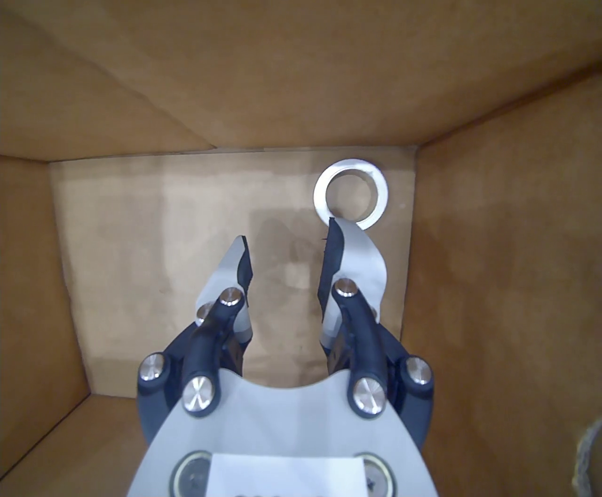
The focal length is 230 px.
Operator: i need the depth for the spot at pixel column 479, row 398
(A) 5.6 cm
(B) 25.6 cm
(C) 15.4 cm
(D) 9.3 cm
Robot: D
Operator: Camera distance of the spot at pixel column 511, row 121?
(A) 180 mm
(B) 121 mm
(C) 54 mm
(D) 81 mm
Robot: D
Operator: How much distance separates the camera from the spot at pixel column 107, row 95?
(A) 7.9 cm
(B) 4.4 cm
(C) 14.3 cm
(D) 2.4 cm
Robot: A
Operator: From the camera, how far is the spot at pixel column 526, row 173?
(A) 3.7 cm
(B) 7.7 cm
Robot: B
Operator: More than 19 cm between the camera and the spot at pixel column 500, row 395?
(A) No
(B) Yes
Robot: A
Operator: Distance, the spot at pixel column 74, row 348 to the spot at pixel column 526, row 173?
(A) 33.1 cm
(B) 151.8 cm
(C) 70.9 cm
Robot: A
